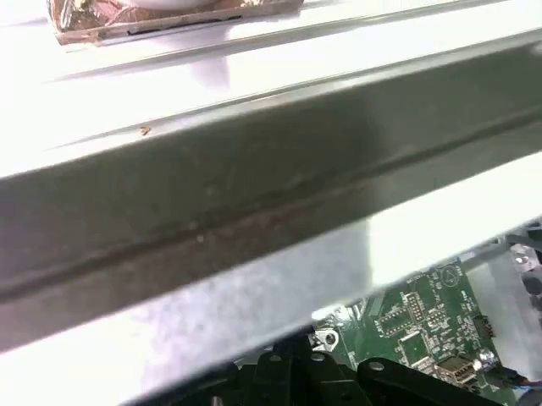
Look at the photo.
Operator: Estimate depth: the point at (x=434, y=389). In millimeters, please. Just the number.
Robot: 92
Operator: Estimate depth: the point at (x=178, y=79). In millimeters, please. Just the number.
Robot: 209
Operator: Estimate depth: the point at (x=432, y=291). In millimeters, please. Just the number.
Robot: 197
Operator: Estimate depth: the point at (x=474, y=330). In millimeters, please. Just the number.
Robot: 199
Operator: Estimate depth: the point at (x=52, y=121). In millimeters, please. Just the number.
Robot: 190
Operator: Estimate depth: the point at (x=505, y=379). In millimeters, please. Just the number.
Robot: 187
